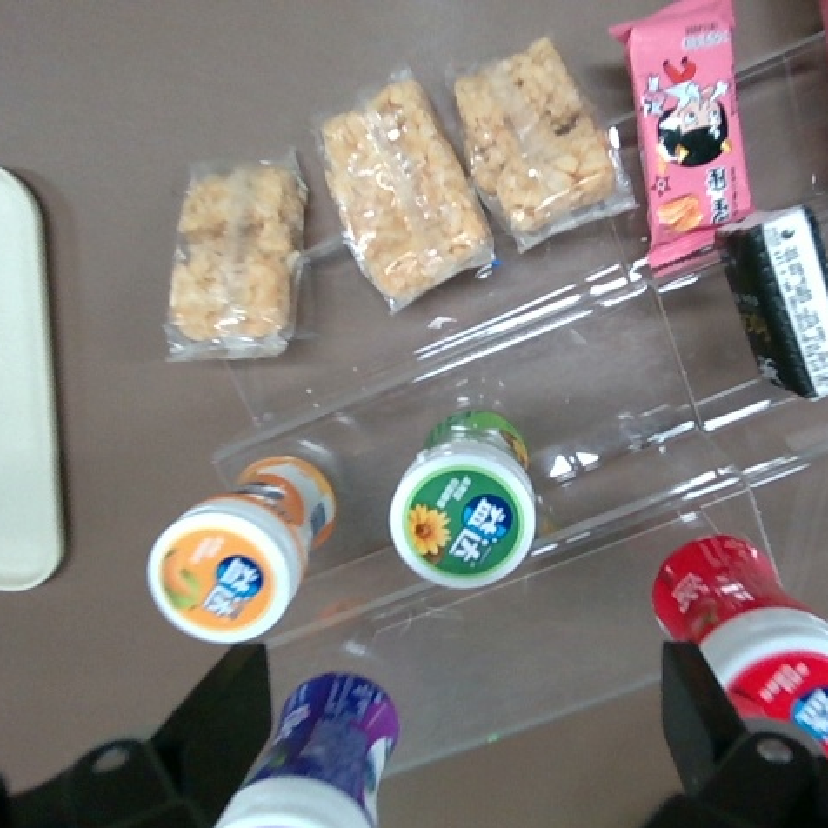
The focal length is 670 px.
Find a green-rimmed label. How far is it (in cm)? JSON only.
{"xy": [461, 512], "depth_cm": 25.0}
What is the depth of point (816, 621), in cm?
20.4
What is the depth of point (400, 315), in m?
0.401
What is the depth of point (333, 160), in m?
0.365
